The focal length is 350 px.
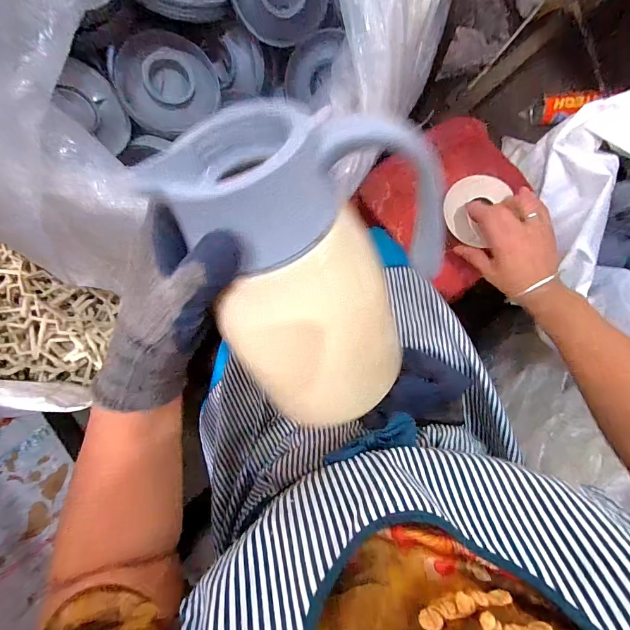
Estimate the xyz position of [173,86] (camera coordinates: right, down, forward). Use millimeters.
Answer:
(-204, -329, 509)

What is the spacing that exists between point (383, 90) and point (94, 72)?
1.374 feet

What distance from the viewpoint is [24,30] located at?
0.957ft

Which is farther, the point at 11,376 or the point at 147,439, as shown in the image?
the point at 11,376

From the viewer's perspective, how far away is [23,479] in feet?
2.283

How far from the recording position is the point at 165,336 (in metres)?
0.214

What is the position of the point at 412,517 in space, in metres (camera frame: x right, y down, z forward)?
(0.060, 0.124, 0.217)

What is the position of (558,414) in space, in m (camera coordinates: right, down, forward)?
(0.380, 0.156, 0.552)

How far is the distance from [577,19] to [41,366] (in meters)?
1.270

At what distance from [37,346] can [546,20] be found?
126.3 centimetres

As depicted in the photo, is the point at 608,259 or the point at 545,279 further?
the point at 608,259

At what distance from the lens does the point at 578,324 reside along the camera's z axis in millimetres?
374

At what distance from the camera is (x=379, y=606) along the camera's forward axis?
20.1 cm

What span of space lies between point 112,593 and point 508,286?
0.473m

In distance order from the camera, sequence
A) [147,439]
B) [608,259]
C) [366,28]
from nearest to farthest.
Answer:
1. [147,439]
2. [366,28]
3. [608,259]

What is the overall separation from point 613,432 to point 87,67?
786 millimetres

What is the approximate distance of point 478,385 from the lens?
0.420 meters

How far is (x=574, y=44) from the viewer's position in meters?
0.835

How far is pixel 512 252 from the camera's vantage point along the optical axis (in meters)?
0.423

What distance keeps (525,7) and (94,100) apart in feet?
3.413

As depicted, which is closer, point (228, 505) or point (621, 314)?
point (228, 505)

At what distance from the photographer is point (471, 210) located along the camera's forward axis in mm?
448

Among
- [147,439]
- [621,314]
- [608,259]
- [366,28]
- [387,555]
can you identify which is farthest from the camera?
[608,259]
